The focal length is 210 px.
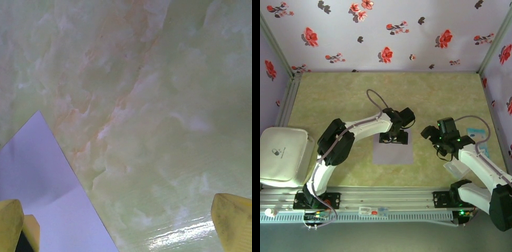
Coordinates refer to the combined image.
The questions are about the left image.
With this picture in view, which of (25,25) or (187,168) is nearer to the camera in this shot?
(187,168)

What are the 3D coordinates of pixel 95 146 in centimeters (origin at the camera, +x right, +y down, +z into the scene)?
(-2.7, 1.8, 17.9)

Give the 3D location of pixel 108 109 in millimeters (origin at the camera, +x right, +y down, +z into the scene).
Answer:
(-15, -14, 168)

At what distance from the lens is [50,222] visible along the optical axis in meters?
0.220

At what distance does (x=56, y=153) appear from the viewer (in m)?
0.201

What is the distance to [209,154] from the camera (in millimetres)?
140

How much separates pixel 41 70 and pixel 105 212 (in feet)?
0.485

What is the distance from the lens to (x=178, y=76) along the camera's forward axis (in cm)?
14.1

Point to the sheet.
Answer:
(38,168)

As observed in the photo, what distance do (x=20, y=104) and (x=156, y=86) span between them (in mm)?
151

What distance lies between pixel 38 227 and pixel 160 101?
0.517 ft

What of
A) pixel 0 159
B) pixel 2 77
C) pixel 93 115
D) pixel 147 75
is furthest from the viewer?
pixel 0 159

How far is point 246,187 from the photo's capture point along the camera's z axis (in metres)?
0.133

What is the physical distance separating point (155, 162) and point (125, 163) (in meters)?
0.025

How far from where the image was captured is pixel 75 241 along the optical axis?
20.7 cm

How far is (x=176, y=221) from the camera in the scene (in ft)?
0.513

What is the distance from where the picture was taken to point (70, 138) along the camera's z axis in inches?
7.49

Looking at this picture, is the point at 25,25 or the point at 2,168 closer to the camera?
the point at 25,25
